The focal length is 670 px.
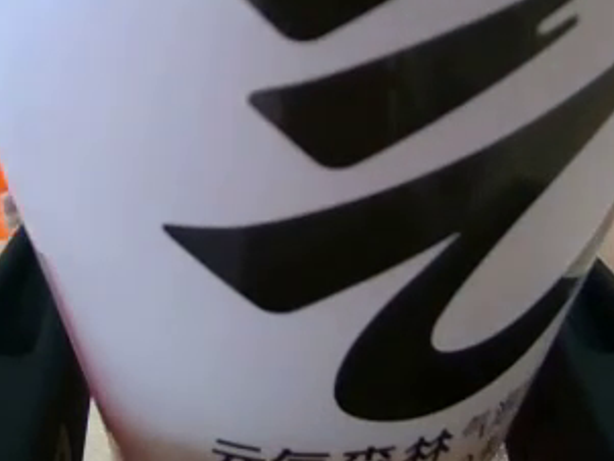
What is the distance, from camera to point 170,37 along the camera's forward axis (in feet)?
0.156

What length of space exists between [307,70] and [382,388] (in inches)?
1.41

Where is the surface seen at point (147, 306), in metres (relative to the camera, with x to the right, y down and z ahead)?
(-0.016, 0.007, 0.064)

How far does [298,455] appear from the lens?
7.5 centimetres

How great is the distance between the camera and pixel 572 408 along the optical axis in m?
0.082

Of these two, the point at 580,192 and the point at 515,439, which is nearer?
the point at 580,192

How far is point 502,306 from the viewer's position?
0.224ft

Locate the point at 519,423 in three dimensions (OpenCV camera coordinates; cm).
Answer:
(2.8, 2.6, 9.5)

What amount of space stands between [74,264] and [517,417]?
0.065m

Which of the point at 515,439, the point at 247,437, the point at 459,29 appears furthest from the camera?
the point at 515,439

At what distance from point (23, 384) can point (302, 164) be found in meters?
0.046

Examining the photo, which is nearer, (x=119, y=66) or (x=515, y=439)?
(x=119, y=66)

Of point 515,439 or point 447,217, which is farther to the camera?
point 515,439

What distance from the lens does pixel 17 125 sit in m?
0.058

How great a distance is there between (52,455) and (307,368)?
0.112 feet

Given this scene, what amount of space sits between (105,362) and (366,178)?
3.9 centimetres

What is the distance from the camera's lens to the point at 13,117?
0.058m

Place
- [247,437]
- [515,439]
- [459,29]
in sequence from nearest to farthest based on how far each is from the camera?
[459,29] < [247,437] < [515,439]

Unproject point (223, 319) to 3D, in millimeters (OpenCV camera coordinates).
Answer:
(-8, 8, 63)

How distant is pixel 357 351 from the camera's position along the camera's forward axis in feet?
0.217

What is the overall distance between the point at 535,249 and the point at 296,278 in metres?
0.023

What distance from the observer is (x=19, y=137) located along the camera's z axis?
59 mm

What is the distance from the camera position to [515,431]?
0.097 m
